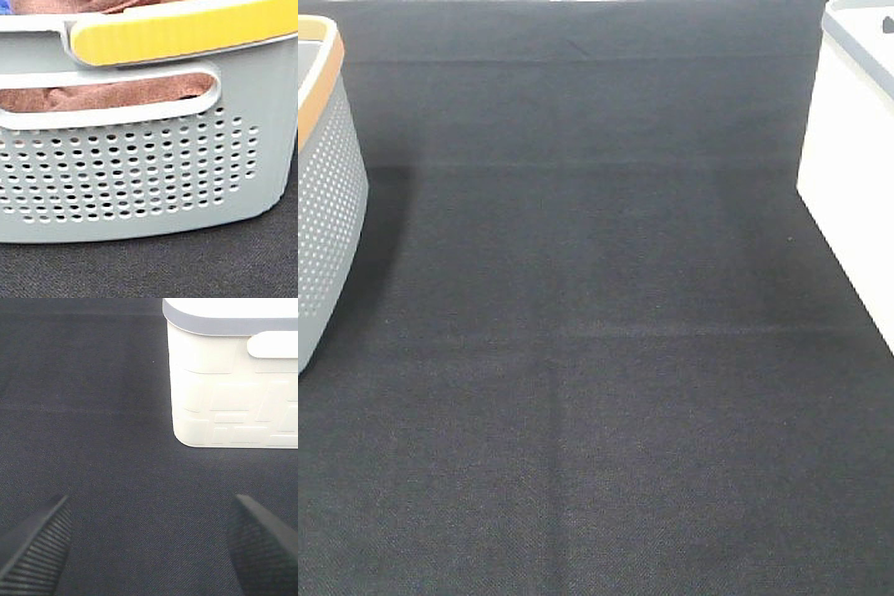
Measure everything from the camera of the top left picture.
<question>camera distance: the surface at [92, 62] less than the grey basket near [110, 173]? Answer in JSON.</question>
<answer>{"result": true}</answer>
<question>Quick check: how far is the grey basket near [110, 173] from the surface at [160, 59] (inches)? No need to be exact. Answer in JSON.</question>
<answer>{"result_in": 4}</answer>
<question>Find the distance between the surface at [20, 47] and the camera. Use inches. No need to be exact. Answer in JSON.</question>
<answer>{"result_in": 12}</answer>
